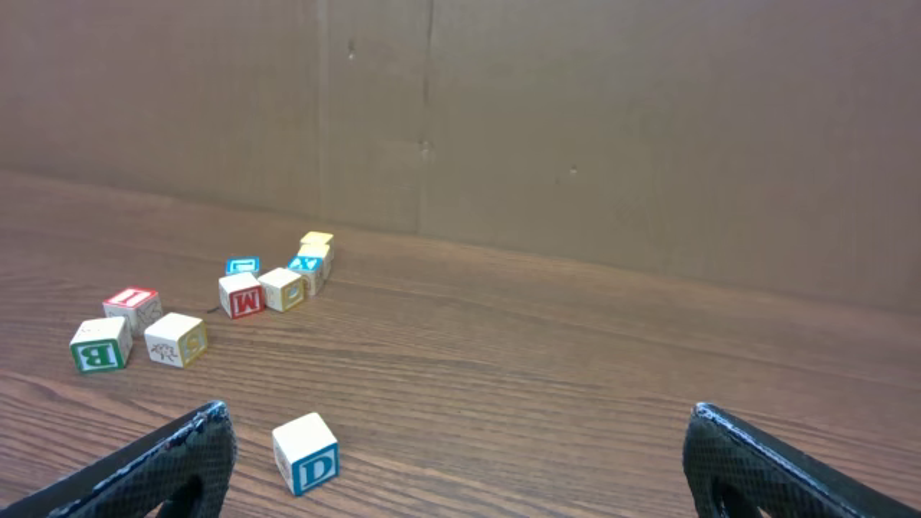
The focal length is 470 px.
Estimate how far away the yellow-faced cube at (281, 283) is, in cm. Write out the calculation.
Actual size ≈ 4.3 cm
Edge pixels: (277, 268), (290, 309)
Size in pixels = √((290 − 277)² + (309 − 268)²) = 43 px
Depth = focal length × actual size / size in pixels = 470 × 4.3 / 43 = 47.0 cm
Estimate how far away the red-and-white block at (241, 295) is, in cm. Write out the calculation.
Actual size ≈ 4.0 cm
Edge pixels: (236, 274), (246, 314)
Size in pixels = √((246 − 236)² + (314 − 274)²) = 41 px
Depth = focal length × actual size / size in pixels = 470 × 4.0 / 41 = 45.9 cm
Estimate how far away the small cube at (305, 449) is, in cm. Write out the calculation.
Actual size ≈ 4.1 cm
Edge pixels: (291, 422), (322, 482)
Size in pixels = √((322 − 291)² + (482 − 422)²) = 68 px
Depth = focal length × actual size / size in pixels = 470 × 4.1 / 68 = 28.3 cm
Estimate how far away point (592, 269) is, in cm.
59.8
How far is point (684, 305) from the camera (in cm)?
53.0
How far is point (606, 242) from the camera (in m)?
0.599
